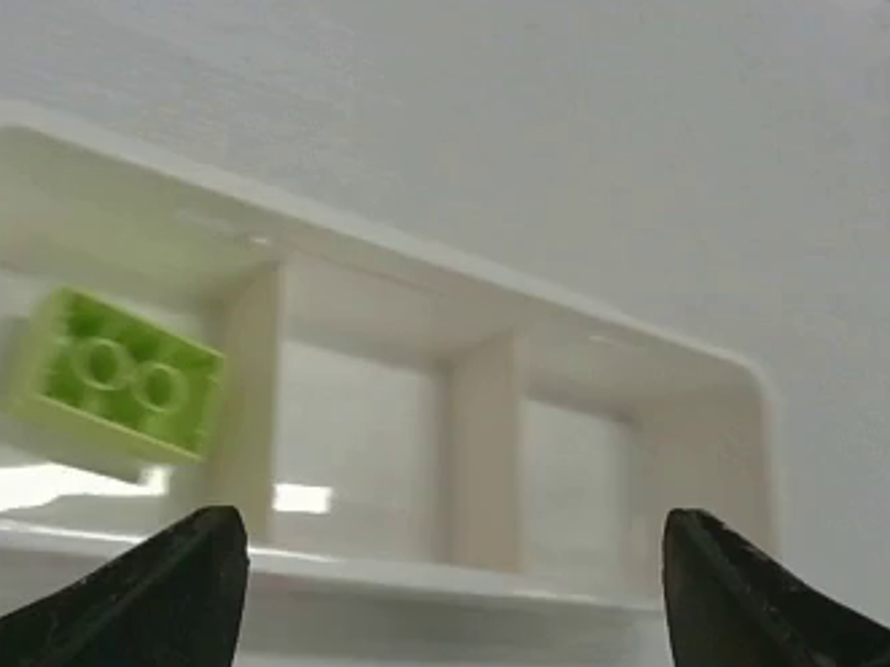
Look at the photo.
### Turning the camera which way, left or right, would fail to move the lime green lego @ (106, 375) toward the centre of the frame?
right

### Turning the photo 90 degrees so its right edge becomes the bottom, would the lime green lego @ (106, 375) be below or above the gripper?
above

